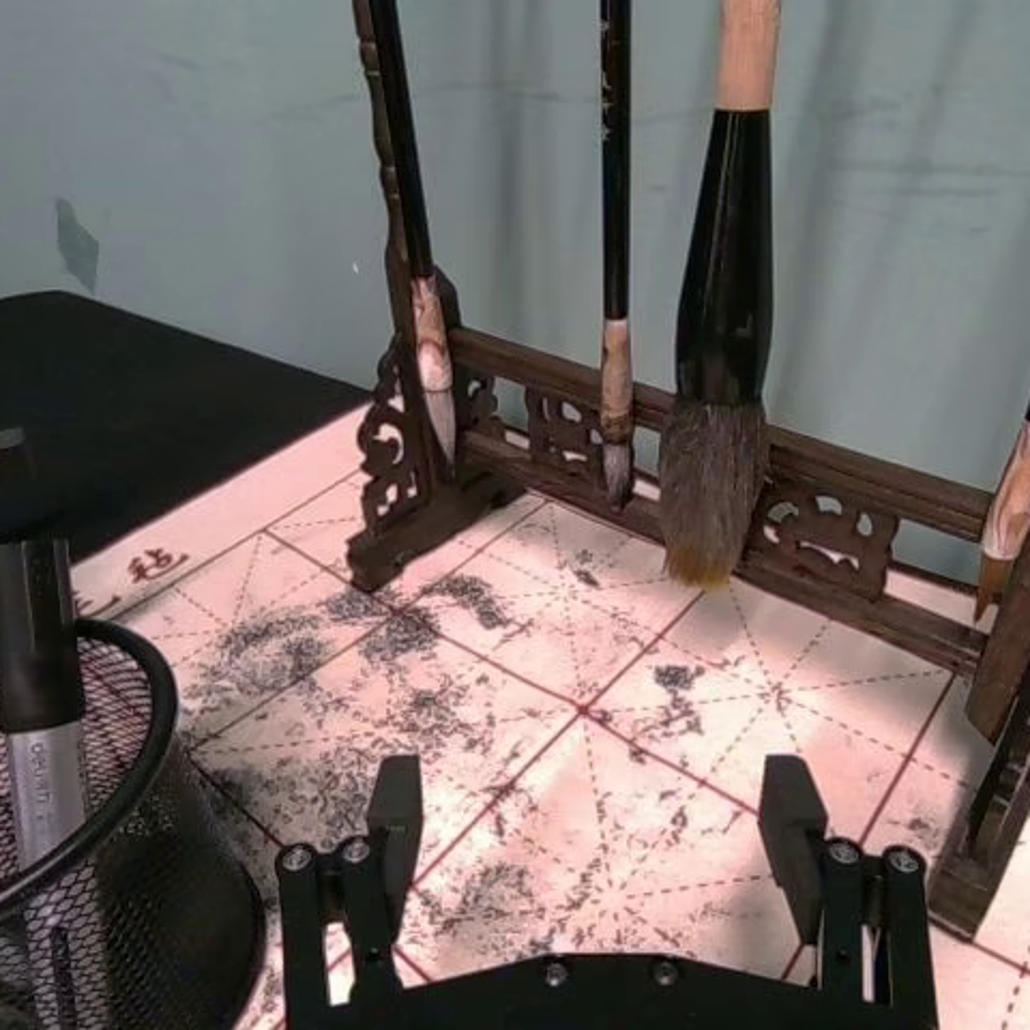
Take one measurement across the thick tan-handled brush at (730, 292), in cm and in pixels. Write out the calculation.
Physical size ≈ 2.2 cm
Endpoints: (682, 291), (770, 294)
Size in pixels = √((770 − 682)² + (294 − 291)²) = 88 px
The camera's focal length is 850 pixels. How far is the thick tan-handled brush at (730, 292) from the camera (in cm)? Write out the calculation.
Distance = focal length × physical size / size in pixels = 850 × 2.2 / 88 = 21.3 cm
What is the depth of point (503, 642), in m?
0.332
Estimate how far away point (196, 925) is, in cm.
20.4
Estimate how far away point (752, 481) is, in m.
0.239
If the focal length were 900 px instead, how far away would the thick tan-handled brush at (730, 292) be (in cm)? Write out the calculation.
Distance = focal length × physical size / size in pixels = 900 × 2.2 / 88 = 22.5 cm
